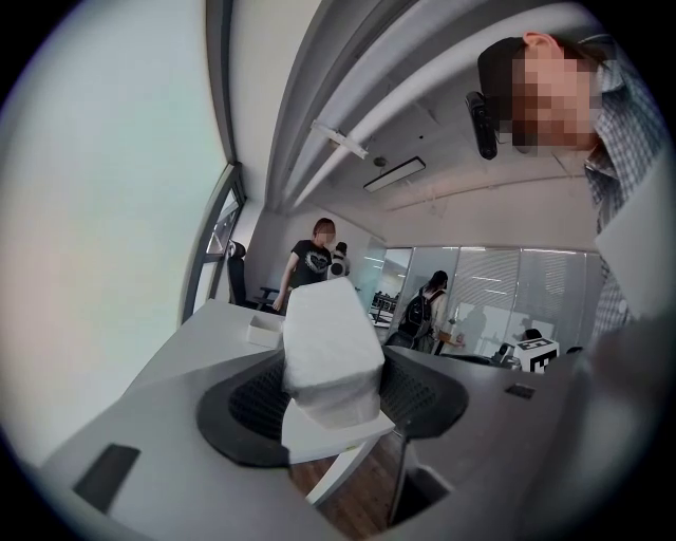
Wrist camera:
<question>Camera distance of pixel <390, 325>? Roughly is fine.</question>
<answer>I'd estimate 3.5 meters.</answer>
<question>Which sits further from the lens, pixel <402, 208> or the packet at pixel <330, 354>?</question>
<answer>That's pixel <402, 208>.</answer>
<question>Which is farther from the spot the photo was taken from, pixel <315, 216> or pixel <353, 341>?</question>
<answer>The farther one is pixel <315, 216>.</answer>
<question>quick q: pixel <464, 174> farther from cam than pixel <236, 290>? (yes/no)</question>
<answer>yes</answer>
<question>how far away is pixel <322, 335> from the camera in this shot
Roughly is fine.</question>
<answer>That's 0.1 meters.</answer>
